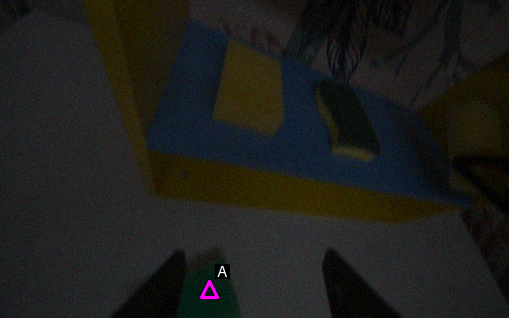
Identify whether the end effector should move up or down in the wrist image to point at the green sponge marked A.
down
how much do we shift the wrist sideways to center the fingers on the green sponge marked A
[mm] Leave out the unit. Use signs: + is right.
-53
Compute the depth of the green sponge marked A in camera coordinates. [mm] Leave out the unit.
223
